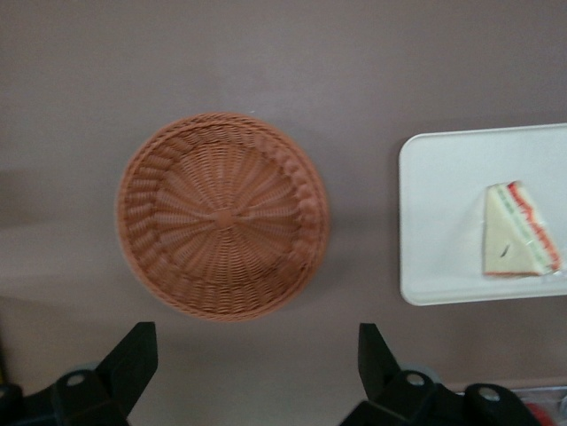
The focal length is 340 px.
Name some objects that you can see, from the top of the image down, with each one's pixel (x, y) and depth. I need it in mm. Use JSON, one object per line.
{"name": "white tray", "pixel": [444, 177], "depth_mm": 513}
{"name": "brown wicker basket", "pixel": [221, 216], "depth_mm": 510}

